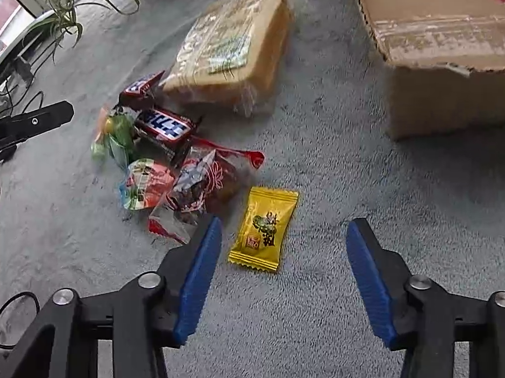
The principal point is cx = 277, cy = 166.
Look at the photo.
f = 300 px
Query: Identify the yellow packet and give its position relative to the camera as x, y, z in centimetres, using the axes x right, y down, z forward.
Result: (-0.4, 3.4, 16.6)
